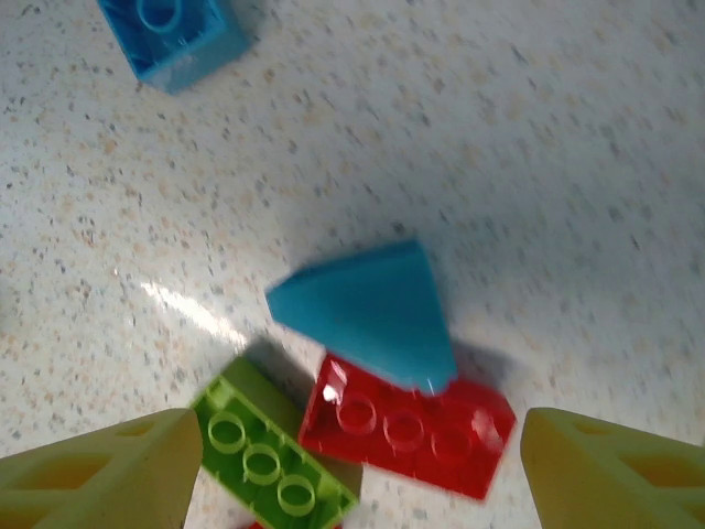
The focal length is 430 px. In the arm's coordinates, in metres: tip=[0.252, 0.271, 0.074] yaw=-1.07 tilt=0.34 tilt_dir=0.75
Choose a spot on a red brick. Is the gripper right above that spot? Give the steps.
Red brick: pixel (410, 427)
Going straight down, the gripper lands at: (370, 373)
Error right in the image: about 0.012 m
Error up in the image: about -0.021 m
Image right, in the arm's axes = (cos(yaw), sin(yaw)) = (cos(-1.07), sin(-1.07)) = (0.480, -0.877)
Image up, in the arm's axes = (-sin(yaw), cos(yaw)) = (0.877, 0.480)
Move = error right * image right + error up * image up = 0.012 * (0.480, -0.877) + (-0.021) * (0.877, 0.480) = (-0.013, -0.021) m
Goal = tip + move = (0.252, 0.271) + (-0.013, -0.021) = (0.239, 0.250) m
Distance to move = sqrt((-0.013)^2 + (-0.021)^2) = 0.025 m
Lined up (within 0.02 m)? 0.025 >= 0.02, so no
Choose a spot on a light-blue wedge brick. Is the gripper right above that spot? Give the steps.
Light-blue wedge brick: pixel (369, 308)
Going straight down, the gripper lands at: (370, 373)
Error right in the image: about 0.001 m
Error up in the image: about 0.020 m
Image right, in the arm's axes = (cos(yaw), sin(yaw)) = (cos(-1.07), sin(-1.07)) = (0.480, -0.877)
Image up, in the arm's axes = (-sin(yaw), cos(yaw)) = (0.877, 0.480)
Move = error right * image right + error up * image up = 0.001 * (0.480, -0.877) + 0.020 * (0.877, 0.480) = (0.018, 0.009) m
Goal = tip + move = (0.252, 0.271) + (0.018, 0.009) = (0.270, 0.280) m
Distance to move = sqrt(0.018^2 + 0.009^2) = 0.02012 m
Lined up (within 0.02 m)? 0.02012 >= 0.02, so no
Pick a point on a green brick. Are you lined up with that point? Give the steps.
Green brick: pixel (275, 468)
Going straight down, the gripper lands at: (370, 373)
Error right in the image: about -0.033 m
Error up in the image: about -0.039 m
Image right, in the arm's axes = (cos(yaw), sin(yaw)) = (cos(-1.07), sin(-1.07)) = (0.480, -0.877)
Image up, in the arm's axes = (-sin(yaw), cos(yaw)) = (0.877, 0.480)
Move = error right * image right + error up * image up = -0.033 * (0.480, -0.877) + (-0.039) * (0.877, 0.480) = (-0.050, 0.010) m
Goal = tip + move = (0.252, 0.271) + (-0.050, 0.010) = (0.202, 0.281) m
Distance to move = sqrt((-0.050)^2 + 0.010^2) = 0.051 m
Lined up (within 0.02 m)? 0.051 >= 0.02, so no
